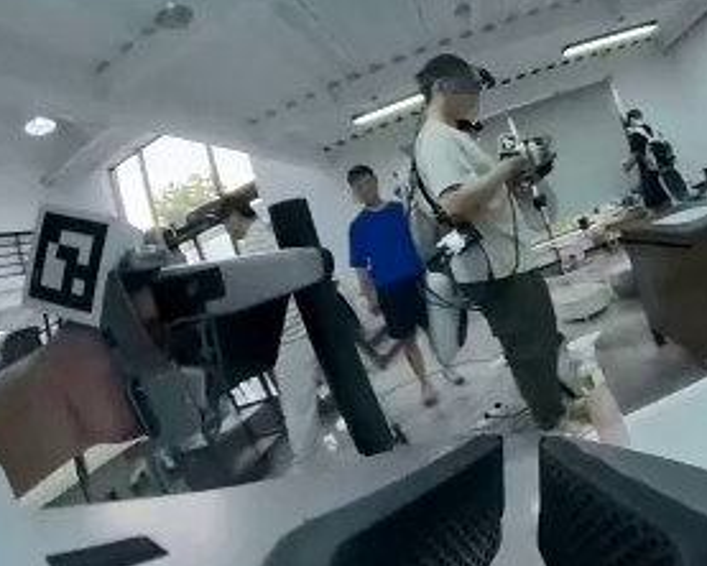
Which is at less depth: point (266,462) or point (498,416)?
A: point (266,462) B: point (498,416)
B: point (498,416)
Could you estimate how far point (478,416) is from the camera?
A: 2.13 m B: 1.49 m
A: 2.13 m
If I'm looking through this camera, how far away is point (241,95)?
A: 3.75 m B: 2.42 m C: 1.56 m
A: 3.75 m
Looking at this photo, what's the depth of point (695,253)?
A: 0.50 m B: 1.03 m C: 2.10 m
B: 1.03 m
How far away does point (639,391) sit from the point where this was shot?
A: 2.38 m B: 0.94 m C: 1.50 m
C: 1.50 m
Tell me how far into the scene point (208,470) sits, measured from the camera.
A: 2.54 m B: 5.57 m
A: 2.54 m
